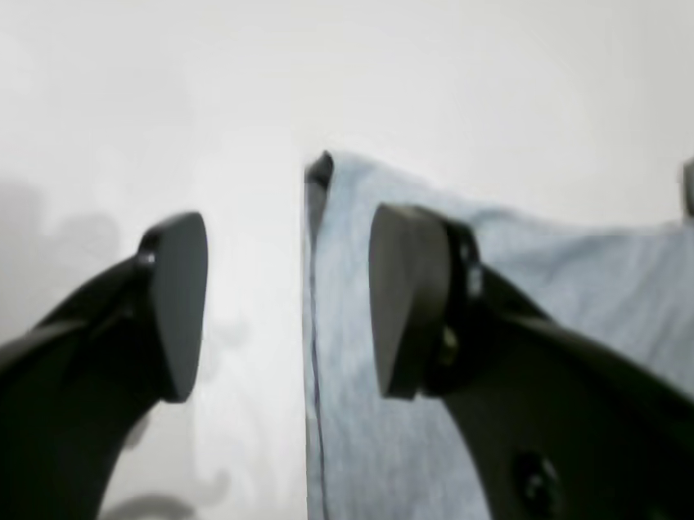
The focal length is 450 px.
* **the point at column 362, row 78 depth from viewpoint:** 30.4 centimeters.
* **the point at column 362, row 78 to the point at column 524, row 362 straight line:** 26.9 centimeters.
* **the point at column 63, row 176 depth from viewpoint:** 21.1 centimeters.
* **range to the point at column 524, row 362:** 7.4 centimeters.
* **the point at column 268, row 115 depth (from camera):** 26.9 centimeters.
